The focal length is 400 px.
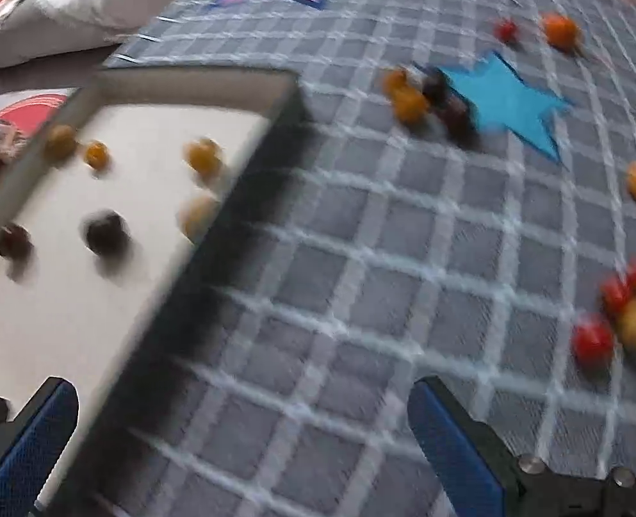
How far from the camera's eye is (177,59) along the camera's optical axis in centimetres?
33.1

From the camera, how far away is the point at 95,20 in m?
1.090

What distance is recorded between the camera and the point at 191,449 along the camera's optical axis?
0.527 feet

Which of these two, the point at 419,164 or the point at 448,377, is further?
the point at 419,164

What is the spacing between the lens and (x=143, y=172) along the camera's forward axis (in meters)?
0.249

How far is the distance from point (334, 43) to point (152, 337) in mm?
282

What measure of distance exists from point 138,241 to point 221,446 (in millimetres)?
131

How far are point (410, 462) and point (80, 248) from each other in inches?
9.00

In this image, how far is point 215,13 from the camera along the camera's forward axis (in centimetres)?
37.6

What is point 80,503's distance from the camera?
0.474 ft

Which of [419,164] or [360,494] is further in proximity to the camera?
[419,164]

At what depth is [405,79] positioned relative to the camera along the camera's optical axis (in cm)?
24.8

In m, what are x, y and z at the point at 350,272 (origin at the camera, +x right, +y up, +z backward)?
(0.017, -0.007, -0.199)

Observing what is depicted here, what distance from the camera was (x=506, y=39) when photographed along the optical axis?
28.9 centimetres

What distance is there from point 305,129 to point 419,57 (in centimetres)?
12.7

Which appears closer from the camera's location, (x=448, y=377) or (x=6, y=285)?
(x=448, y=377)

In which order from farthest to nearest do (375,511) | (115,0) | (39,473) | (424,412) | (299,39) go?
(115,0) → (299,39) → (375,511) → (424,412) → (39,473)

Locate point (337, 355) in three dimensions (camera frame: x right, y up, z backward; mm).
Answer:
(10, -44, -178)

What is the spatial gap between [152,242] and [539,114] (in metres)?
0.283

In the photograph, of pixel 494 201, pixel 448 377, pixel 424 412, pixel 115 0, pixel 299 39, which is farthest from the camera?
pixel 115 0

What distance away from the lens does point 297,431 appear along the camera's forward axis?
6.39 inches

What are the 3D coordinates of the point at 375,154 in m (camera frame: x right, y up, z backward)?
(0.037, 0.063, -0.236)

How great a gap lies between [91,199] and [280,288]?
0.158 meters
